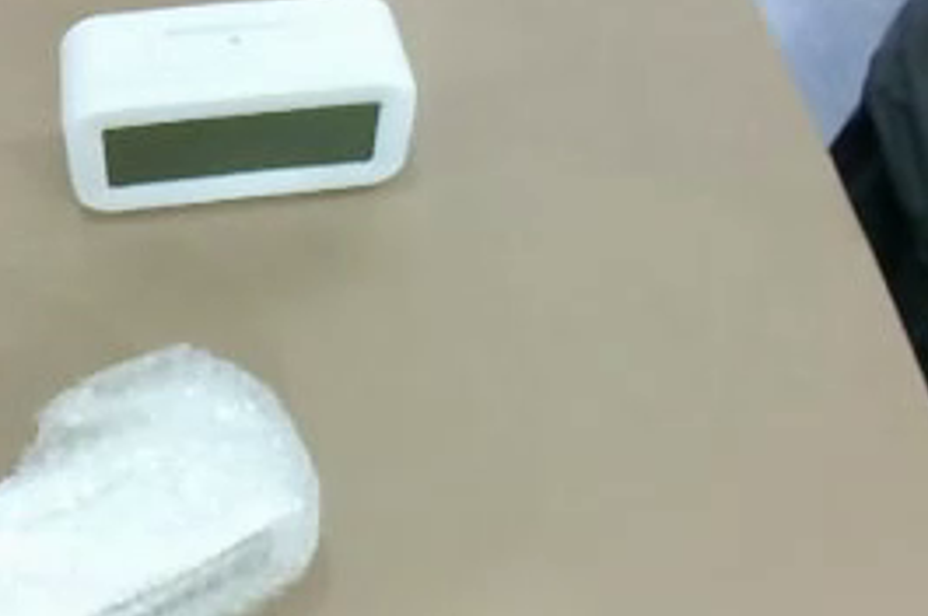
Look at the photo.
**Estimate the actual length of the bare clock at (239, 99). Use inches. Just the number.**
5.3

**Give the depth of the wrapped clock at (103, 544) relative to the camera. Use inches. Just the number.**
14.8

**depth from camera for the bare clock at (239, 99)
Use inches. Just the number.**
18.5

